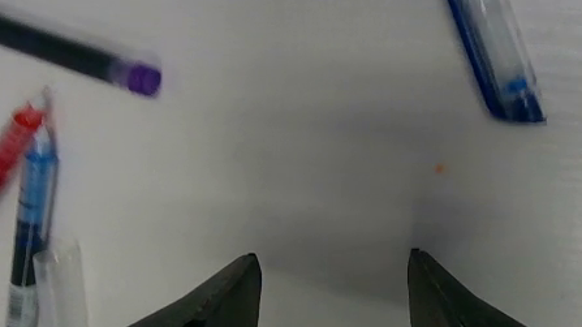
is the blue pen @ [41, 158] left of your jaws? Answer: yes
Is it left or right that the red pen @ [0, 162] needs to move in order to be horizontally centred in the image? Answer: right
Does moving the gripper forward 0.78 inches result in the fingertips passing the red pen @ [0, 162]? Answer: no
